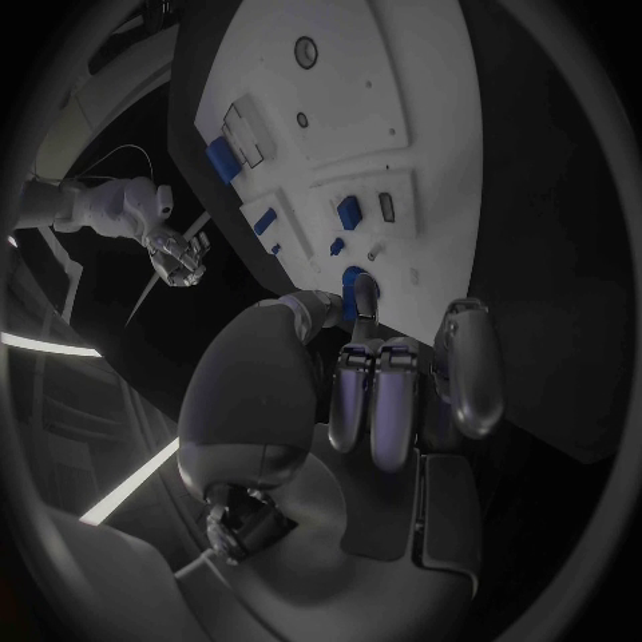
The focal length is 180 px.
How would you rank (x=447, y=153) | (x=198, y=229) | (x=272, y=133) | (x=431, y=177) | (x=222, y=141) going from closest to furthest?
(x=447, y=153) → (x=431, y=177) → (x=272, y=133) → (x=222, y=141) → (x=198, y=229)

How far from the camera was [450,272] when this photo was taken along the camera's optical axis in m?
0.147

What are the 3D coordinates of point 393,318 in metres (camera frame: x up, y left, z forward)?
(0.003, -0.110, 0.272)

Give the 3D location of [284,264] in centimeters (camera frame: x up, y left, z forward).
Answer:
(10.8, 9.2, 41.3)

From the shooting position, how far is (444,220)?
11.9 cm

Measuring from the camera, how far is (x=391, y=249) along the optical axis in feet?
0.605

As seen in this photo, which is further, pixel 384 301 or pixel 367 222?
pixel 384 301

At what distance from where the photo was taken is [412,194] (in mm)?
117

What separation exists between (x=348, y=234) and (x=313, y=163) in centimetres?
8.2

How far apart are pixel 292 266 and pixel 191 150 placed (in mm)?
355

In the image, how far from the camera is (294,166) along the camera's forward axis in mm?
182

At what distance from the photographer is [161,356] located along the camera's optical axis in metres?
0.891

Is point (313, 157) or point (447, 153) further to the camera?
point (313, 157)

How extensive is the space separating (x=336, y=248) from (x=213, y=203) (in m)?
0.466

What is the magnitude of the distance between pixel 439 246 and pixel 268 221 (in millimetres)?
229

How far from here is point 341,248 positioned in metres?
0.233

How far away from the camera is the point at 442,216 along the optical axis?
0.119m
